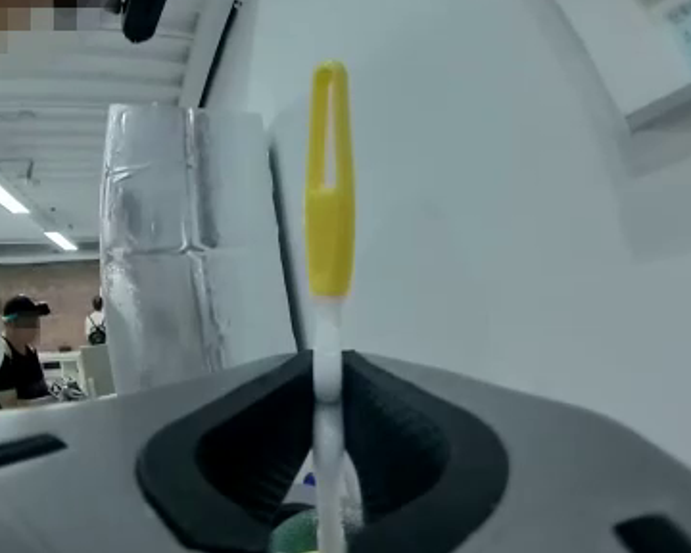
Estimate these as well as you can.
Operator: Which of the two, the spot at [121, 150] or the spot at [200, 400], is further from the camera?
a: the spot at [200, 400] b: the spot at [121, 150]
Robot: b
Operator: The spot at [394, 194] or the spot at [206, 50]: which one is nearer the camera?
a: the spot at [206, 50] b: the spot at [394, 194]
Robot: b
Operator: What's the straight distance from the spot at [75, 87] over to the spot at [121, 150]?
a: 4.68m b: 0.97m c: 2.77m d: 1.64m
Robot: d
Operator: How far away does the spot at [62, 179] sit from the point where this was shot?
a: 0.63m b: 1.14m c: 0.35m d: 2.04m
Robot: d
Operator: Report the depth value at the spot at [488, 210].
a: 1.17m b: 0.58m c: 0.29m d: 0.15m
Robot: c
Operator: Tell me the distance from the viewpoint to the spot at [75, 87].
a: 0.60m b: 1.11m c: 2.06m
Robot: b
Operator: What distance is there between the spot at [200, 400] and the spot at [488, 210]?
a: 0.31m b: 0.52m
Robot: a
